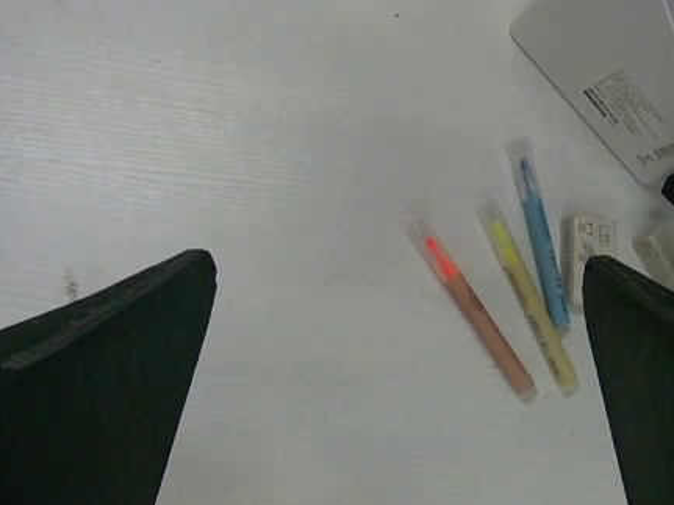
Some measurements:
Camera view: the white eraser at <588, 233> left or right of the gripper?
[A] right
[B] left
A
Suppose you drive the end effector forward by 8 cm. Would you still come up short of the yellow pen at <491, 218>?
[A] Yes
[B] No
A
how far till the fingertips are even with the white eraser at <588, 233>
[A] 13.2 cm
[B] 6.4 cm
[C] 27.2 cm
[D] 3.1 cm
A
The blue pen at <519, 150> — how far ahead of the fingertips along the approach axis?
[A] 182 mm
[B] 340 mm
A
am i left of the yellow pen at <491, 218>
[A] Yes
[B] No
A
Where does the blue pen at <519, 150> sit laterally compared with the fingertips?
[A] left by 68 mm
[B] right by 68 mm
B
